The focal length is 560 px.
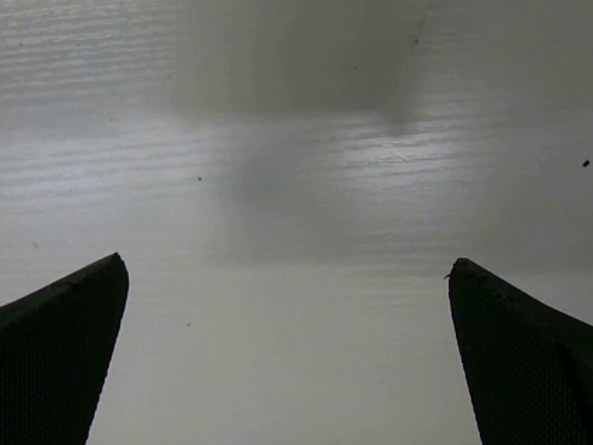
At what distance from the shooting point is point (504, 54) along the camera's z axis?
0.163 metres

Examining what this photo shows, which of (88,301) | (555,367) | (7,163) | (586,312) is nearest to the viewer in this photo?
(555,367)

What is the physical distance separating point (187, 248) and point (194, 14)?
0.274 feet

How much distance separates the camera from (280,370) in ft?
0.782

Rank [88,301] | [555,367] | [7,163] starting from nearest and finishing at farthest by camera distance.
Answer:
[555,367], [88,301], [7,163]

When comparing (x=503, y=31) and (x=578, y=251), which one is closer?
(x=503, y=31)

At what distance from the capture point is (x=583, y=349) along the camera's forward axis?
85mm

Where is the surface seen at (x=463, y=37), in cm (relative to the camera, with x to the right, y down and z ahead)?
(4.9, -5.5, 16.0)

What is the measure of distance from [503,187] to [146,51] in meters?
0.124

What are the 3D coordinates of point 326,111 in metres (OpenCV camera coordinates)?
(0.009, -0.035, 0.174)

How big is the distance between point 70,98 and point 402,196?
4.44 inches

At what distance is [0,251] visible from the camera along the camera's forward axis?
20.6cm

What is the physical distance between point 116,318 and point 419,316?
122 mm

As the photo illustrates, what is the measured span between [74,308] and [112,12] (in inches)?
3.49

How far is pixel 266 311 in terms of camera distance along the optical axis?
0.722ft

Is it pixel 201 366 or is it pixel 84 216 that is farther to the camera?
pixel 201 366

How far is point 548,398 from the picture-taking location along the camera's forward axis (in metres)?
0.088

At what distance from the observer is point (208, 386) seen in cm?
24.4

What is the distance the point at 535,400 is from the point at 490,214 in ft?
0.362

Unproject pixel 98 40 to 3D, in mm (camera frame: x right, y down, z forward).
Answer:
(-59, -54, 163)

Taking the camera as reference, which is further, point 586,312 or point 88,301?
point 586,312

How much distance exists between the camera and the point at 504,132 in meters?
0.177

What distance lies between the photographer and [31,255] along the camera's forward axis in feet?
0.680
